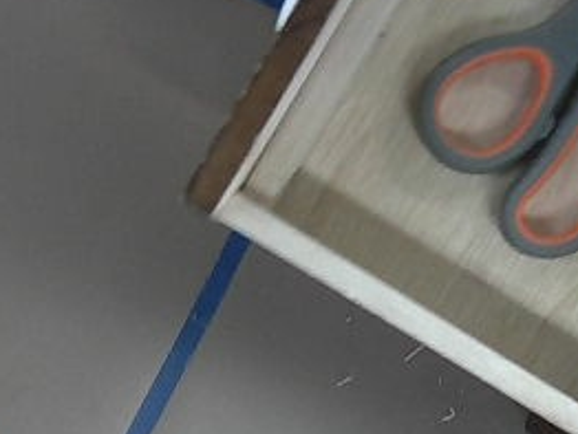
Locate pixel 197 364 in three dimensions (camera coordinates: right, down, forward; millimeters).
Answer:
(-41, 66, 457)

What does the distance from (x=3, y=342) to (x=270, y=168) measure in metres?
0.18

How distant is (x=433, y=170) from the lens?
33.9 cm

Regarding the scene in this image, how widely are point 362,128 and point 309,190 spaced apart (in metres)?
0.03

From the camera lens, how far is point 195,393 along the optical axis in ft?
1.50

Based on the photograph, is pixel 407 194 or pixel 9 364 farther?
pixel 9 364

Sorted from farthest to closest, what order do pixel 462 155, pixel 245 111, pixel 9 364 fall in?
1. pixel 9 364
2. pixel 462 155
3. pixel 245 111

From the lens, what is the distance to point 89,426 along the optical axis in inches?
17.85

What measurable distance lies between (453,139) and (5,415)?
241 millimetres

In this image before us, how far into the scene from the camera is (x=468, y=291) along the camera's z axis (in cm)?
34.0

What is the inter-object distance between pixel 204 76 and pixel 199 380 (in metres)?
0.14

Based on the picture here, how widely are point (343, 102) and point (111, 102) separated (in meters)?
0.15

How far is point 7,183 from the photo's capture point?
45.5 cm

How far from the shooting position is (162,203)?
1.507 ft

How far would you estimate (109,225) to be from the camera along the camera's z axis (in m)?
0.46

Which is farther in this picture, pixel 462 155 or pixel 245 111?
pixel 462 155

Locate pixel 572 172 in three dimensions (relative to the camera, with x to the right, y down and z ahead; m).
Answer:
(0.094, -0.015, 0.337)

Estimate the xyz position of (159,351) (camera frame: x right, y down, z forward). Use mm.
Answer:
(-58, 60, 457)

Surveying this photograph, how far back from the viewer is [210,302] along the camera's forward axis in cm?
45.8

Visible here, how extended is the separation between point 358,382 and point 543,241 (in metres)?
0.15

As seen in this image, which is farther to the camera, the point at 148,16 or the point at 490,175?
the point at 148,16

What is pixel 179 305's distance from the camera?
0.46 metres

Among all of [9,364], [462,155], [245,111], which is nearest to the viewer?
[245,111]
